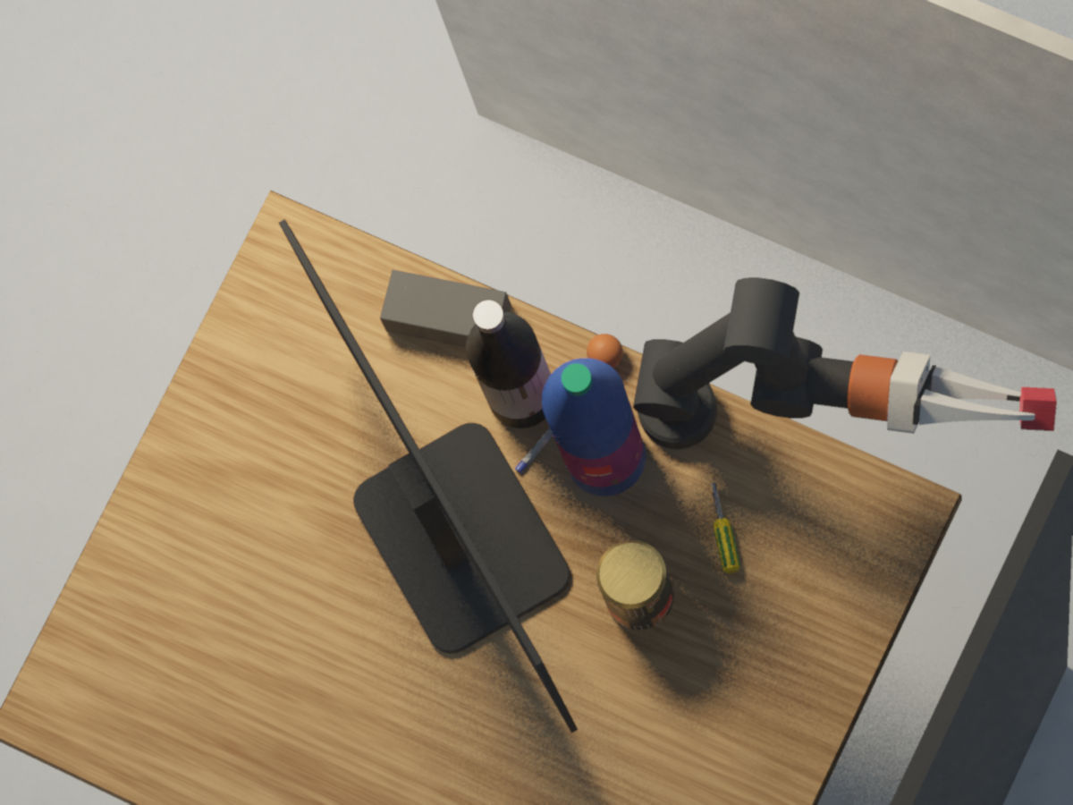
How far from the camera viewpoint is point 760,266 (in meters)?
5.30

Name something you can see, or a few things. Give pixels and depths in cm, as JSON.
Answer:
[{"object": "box", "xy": [435, 307], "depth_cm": 456.8}, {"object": "ball", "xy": [605, 349], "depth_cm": 454.5}]

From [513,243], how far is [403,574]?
0.91 meters

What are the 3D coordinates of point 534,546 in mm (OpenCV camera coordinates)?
(-2, 156, 4524)

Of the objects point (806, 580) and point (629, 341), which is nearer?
point (806, 580)

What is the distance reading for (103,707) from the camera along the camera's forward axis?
4539mm

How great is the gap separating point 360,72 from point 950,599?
1.03 m

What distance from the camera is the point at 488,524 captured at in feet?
14.88

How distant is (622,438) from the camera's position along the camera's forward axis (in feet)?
14.36

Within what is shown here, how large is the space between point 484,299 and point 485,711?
1.477ft

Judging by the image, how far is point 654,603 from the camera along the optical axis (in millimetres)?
4407

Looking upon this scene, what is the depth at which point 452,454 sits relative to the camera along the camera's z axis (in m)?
4.56

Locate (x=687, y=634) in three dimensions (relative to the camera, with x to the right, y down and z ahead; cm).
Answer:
(16.2, 24.9, 448.8)

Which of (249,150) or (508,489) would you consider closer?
(508,489)

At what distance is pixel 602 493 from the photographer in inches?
178.30

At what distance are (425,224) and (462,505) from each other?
0.89m

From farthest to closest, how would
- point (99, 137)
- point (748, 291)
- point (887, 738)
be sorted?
point (99, 137)
point (887, 738)
point (748, 291)

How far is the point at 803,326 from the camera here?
526.9 cm
